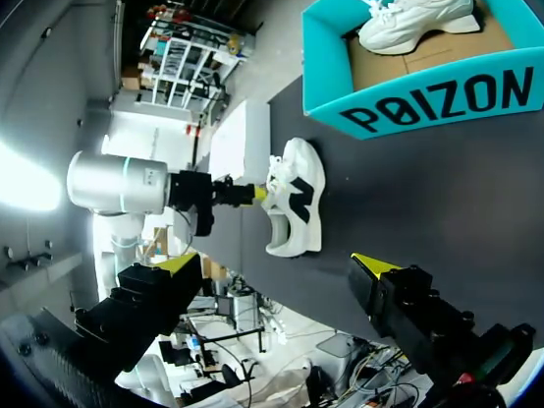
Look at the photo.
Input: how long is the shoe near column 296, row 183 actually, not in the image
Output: ~283 mm
